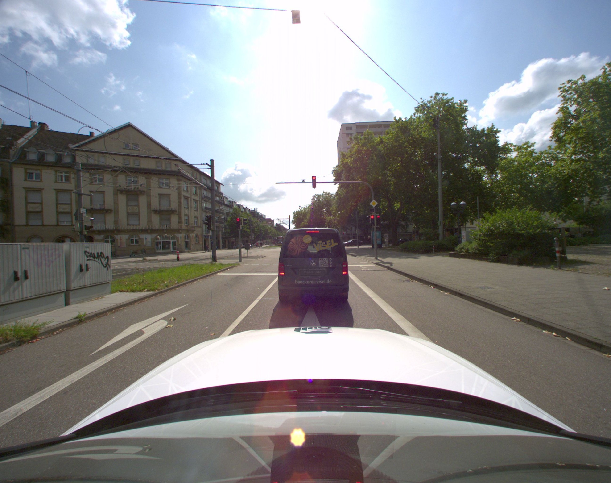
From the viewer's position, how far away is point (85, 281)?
18.5 ft

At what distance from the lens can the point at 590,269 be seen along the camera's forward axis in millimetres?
7617

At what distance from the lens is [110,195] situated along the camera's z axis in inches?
1615

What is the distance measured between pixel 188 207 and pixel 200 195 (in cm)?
616

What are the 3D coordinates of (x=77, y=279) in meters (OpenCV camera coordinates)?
(-5.53, 0.93, 5.44)

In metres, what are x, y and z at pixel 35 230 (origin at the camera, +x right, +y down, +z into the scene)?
(-44.41, -1.62, 36.99)

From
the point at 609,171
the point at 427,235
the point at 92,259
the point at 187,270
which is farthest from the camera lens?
the point at 609,171

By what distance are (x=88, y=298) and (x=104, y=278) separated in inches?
24.0

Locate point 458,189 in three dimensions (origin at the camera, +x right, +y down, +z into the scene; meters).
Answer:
(20.65, -6.91, 31.79)

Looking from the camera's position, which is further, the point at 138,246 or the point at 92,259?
the point at 138,246

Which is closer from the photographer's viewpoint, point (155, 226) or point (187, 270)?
point (187, 270)

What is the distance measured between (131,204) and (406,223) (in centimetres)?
7614

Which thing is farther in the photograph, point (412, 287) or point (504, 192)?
point (504, 192)

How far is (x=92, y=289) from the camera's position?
19.1ft

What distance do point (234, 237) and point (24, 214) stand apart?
44.2 m

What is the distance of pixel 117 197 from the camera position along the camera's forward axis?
41.4m

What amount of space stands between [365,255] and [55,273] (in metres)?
18.0

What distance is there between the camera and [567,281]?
20.8ft

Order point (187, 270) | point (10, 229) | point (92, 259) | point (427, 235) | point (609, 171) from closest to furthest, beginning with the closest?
1. point (92, 259)
2. point (187, 270)
3. point (427, 235)
4. point (609, 171)
5. point (10, 229)

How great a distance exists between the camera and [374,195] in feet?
112

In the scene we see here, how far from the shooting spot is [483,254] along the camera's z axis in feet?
38.8

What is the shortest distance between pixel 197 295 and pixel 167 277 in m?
2.75

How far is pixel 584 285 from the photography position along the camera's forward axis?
19.1 ft
